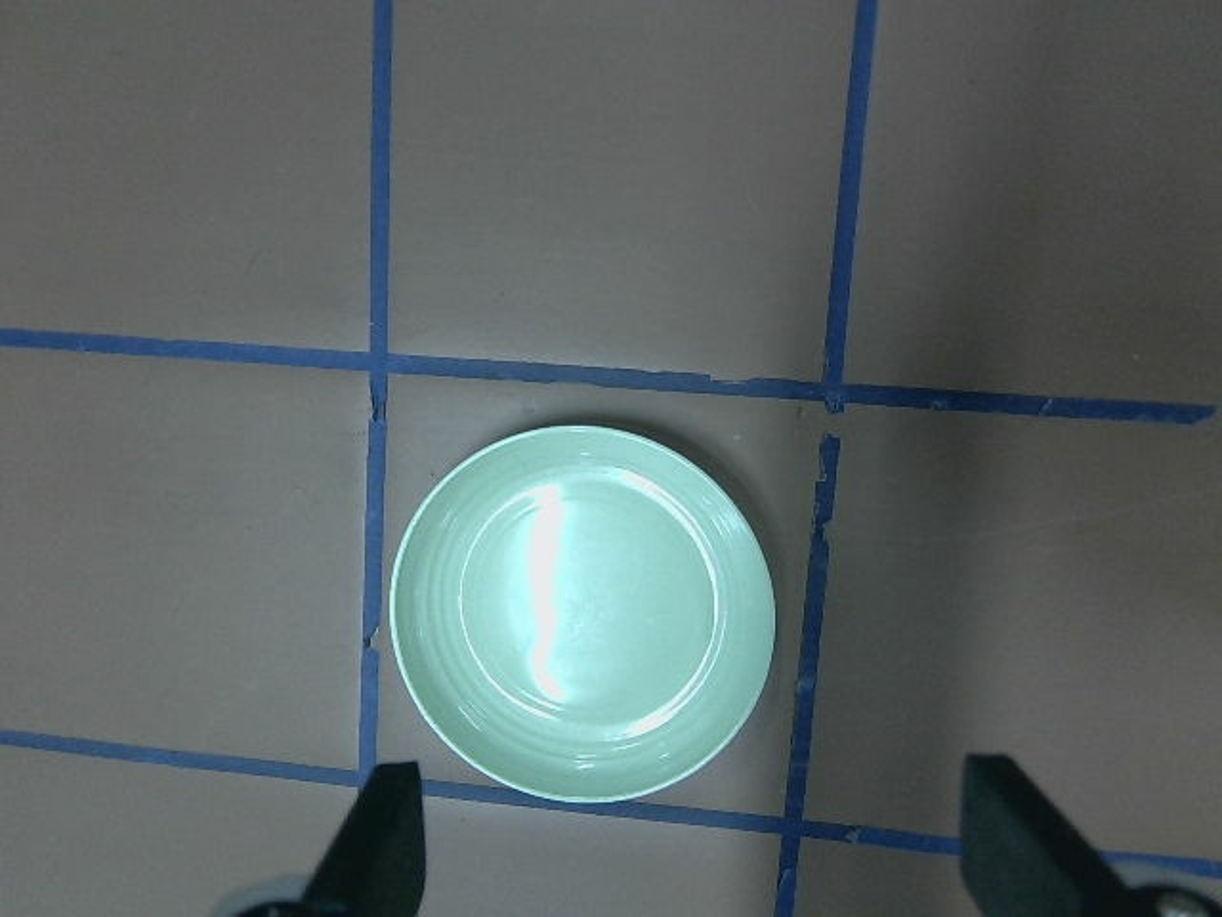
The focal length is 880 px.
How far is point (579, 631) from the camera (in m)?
0.483
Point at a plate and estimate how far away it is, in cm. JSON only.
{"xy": [573, 612], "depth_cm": 48.2}
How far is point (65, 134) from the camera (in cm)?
47.7
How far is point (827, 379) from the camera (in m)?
0.456
